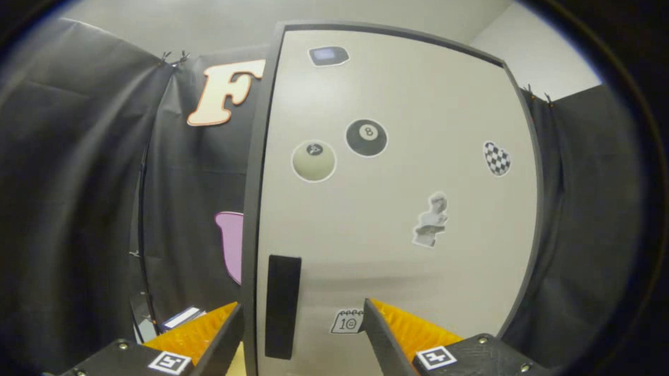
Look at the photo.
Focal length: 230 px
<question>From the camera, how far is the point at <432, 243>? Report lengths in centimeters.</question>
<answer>21.1 centimeters</answer>
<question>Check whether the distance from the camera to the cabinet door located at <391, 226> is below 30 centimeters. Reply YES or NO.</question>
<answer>YES</answer>
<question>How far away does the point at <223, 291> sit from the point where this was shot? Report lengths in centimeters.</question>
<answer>58.8 centimeters</answer>
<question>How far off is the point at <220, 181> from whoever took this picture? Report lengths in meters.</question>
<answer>0.634 meters</answer>
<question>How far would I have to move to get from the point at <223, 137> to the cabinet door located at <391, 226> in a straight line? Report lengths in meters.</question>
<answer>0.634 meters</answer>
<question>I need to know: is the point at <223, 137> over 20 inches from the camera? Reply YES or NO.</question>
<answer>YES</answer>
